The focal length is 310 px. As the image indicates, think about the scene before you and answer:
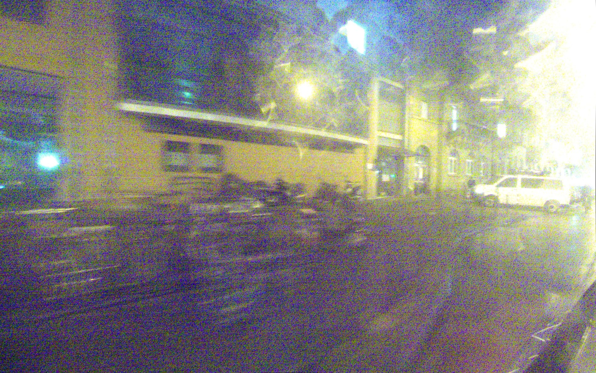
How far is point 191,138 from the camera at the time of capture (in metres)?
11.2

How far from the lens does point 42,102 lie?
1204 centimetres

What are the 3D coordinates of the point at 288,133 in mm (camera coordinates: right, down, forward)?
(-270, -2155, 14063)

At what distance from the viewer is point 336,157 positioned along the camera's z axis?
52.7 feet

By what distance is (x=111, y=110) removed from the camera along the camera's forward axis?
374 inches

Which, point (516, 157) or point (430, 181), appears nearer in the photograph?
point (430, 181)

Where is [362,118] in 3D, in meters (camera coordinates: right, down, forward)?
(3.67, -3.30, 16.45)

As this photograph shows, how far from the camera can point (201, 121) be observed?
37.4 feet

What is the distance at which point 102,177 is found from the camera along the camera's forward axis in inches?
374

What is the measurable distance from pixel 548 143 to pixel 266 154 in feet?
159

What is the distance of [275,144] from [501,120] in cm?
2758

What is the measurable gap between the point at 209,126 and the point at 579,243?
38.3 ft

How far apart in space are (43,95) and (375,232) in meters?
11.9

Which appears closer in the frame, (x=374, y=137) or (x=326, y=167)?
(x=326, y=167)

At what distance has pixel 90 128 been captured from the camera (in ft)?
30.3

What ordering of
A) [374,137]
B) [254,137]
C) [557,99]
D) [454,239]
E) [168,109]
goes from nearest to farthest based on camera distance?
[454,239] → [168,109] → [254,137] → [374,137] → [557,99]

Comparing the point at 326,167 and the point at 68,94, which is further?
the point at 326,167

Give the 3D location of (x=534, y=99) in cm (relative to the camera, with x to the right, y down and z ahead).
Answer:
(2972, -994, 3807)

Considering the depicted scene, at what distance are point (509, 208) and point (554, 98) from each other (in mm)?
39771

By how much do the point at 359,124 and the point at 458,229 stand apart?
8147mm

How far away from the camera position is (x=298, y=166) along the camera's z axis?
14.4 metres

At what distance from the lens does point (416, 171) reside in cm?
2156

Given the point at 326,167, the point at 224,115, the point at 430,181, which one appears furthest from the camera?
the point at 430,181
